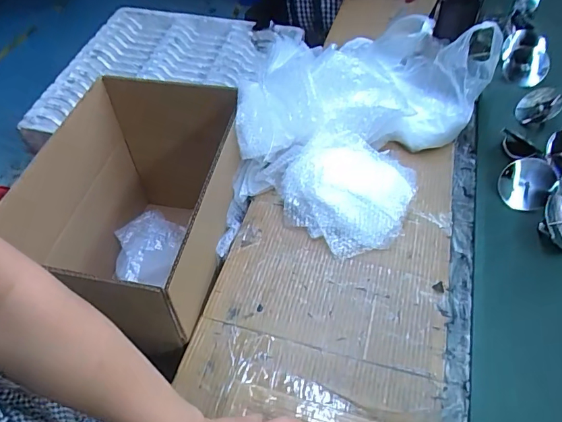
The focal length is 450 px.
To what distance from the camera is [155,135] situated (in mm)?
863

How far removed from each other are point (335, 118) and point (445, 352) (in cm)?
38.5

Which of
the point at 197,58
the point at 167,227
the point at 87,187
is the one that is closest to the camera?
the point at 167,227

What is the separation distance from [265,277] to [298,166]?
0.591ft

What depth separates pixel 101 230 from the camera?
107.9cm

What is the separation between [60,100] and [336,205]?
74.0 cm

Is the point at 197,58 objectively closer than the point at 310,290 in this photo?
No

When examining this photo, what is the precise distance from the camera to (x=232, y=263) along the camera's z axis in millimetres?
677

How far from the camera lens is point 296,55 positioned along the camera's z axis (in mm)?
757

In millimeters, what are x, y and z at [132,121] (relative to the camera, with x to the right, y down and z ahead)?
(-282, -169, 857)

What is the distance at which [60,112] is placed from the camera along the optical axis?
102.0 centimetres

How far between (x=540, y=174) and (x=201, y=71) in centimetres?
82.1

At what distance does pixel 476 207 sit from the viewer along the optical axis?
72.3 cm

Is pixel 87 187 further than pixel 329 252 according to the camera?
Yes

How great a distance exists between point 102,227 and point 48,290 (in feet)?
2.612

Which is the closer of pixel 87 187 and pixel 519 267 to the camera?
pixel 519 267

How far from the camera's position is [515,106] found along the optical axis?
838mm

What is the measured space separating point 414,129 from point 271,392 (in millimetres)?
483

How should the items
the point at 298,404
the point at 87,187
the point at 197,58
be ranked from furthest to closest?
the point at 197,58 > the point at 87,187 > the point at 298,404

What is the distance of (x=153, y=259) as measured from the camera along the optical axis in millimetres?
853

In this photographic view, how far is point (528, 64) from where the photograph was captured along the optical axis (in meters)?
0.872

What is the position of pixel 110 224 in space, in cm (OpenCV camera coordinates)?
(-40.3, 3.1, 106.6)

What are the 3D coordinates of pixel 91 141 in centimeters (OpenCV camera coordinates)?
(-39.5, -14.5, 94.1)
